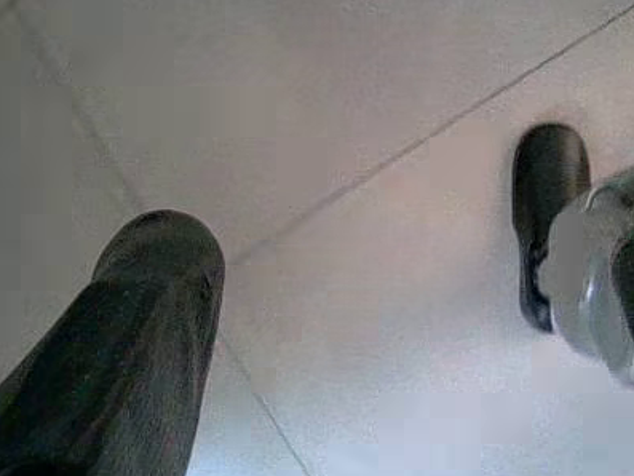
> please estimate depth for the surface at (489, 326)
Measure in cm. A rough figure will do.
It's roughly 61 centimetres from the lens.
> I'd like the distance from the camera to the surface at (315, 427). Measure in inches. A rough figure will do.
Its depth is about 27 inches.
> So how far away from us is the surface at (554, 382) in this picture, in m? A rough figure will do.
Close to 0.60 metres.
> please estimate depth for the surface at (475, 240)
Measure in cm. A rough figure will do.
Approximately 60 centimetres.
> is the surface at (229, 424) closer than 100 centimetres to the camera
Yes
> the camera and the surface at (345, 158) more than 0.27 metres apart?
Yes
